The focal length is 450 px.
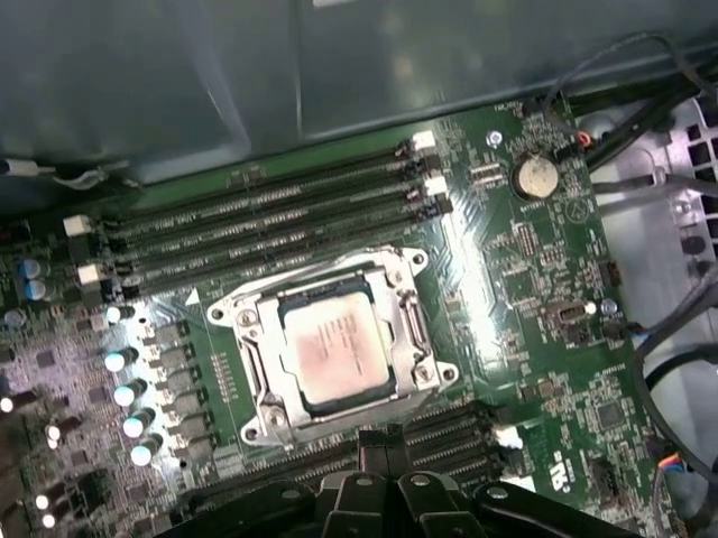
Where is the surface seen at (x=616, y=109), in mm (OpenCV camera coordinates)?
(141, -90, 240)

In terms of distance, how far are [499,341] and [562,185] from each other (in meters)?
0.08

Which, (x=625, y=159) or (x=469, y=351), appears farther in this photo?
(x=625, y=159)

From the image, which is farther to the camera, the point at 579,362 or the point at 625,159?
the point at 625,159

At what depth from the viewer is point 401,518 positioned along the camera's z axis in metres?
0.10

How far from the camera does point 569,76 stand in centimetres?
19.0

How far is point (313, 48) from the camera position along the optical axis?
0.406ft

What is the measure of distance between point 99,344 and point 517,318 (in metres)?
0.19

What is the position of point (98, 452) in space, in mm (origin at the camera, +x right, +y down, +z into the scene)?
(-112, 77, 191)

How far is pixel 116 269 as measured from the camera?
0.605 feet

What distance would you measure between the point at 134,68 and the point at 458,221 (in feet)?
0.48

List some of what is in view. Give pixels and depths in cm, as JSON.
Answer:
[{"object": "lowered cpu cover", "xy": [421, 325], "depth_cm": 20.3}]

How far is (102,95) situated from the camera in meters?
0.12

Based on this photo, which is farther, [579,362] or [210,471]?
[579,362]

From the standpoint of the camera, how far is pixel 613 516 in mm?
218

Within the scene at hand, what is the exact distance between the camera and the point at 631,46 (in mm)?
191

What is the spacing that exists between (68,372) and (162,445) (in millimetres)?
51

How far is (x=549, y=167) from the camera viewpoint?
0.692 ft
